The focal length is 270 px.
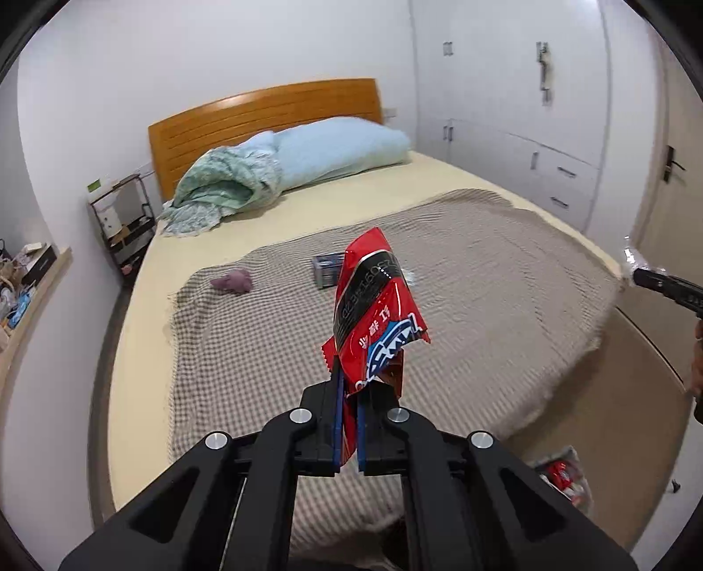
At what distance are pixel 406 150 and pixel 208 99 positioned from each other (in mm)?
1394

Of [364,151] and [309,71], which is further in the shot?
[309,71]

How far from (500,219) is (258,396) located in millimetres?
1019

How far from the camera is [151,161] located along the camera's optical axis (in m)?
1.361

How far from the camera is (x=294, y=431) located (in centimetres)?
7.4

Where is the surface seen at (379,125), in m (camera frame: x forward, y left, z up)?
(1.453, -0.173, 0.975)

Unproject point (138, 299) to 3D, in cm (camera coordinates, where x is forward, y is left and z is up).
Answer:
(72.0, 72.5, -4.1)

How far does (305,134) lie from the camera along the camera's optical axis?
134.9cm

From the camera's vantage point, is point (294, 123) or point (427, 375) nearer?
point (427, 375)

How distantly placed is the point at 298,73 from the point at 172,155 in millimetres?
1061

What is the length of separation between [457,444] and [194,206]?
1250mm

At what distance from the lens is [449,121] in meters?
1.801

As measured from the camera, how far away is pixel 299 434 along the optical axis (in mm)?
75

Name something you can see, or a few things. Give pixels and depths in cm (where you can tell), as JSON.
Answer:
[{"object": "bin bag", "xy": [565, 480]}, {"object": "red snack wrapper", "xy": [373, 317], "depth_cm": 10.0}]

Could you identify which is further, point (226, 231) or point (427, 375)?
point (226, 231)

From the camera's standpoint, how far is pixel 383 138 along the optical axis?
1.383 metres

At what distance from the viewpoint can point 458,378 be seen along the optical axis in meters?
0.460

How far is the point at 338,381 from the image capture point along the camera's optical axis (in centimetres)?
9.9
